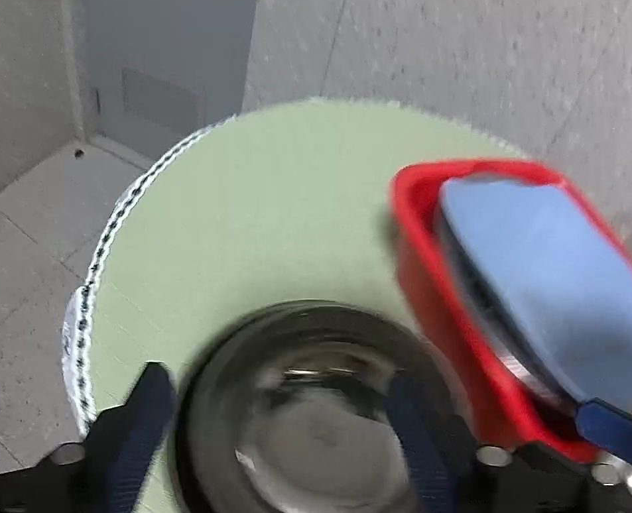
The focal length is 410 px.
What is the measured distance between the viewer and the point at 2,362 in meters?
0.990

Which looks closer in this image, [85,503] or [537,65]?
[85,503]

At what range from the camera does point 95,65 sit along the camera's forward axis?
1297 millimetres

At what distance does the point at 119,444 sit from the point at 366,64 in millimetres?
974

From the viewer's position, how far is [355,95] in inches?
38.29

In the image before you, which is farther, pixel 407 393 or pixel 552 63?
pixel 552 63

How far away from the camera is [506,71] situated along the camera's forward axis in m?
0.772

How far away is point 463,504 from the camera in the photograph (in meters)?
0.071

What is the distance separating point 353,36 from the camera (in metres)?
0.874

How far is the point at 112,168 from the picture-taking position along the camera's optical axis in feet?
5.210

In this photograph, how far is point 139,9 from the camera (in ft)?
3.489

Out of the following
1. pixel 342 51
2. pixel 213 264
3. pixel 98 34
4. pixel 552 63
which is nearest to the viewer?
pixel 213 264

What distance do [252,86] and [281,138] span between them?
73.2 centimetres

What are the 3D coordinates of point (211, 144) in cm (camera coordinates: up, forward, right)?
(11.3, 40.8, -10.3)

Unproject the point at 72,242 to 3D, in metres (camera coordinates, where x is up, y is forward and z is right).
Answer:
(0.058, 1.330, -0.849)

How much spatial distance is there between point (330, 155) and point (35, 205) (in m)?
1.450

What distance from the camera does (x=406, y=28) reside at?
0.811 meters

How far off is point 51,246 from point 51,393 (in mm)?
559

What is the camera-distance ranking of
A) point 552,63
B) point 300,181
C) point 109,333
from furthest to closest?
point 552,63
point 300,181
point 109,333

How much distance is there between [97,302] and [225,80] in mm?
1014

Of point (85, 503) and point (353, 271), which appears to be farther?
point (353, 271)

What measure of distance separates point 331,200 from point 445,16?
621mm

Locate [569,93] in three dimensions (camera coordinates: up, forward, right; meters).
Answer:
(0.340, 0.729, 0.531)
